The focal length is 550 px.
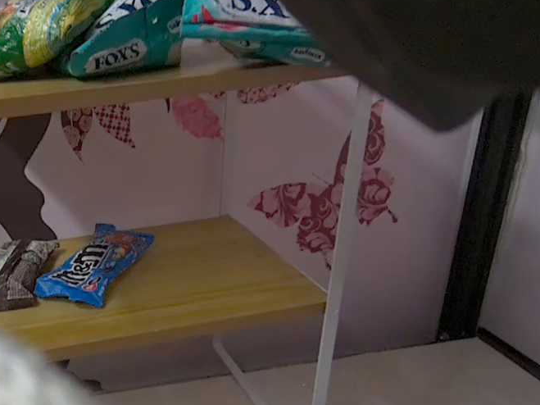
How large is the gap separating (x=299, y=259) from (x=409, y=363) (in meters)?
0.159

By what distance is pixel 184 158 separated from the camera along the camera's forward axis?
2.019 feet

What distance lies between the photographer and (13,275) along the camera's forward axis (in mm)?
428

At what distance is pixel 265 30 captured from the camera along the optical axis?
361mm

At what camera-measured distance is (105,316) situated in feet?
1.373

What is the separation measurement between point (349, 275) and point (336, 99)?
0.670ft

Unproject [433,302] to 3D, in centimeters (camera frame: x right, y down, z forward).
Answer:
(19.2, 12.5, 81.4)

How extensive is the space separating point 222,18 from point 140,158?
0.889 feet

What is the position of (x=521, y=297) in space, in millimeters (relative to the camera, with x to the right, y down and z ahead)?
(267, 107, 765)

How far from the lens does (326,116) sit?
679 mm

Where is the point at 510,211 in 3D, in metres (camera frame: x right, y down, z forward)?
(0.257, 0.015, 0.776)

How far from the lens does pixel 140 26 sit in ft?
1.197

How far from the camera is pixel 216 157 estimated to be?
24.86 inches

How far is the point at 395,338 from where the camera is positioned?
0.805 meters

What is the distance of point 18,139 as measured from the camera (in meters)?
0.531
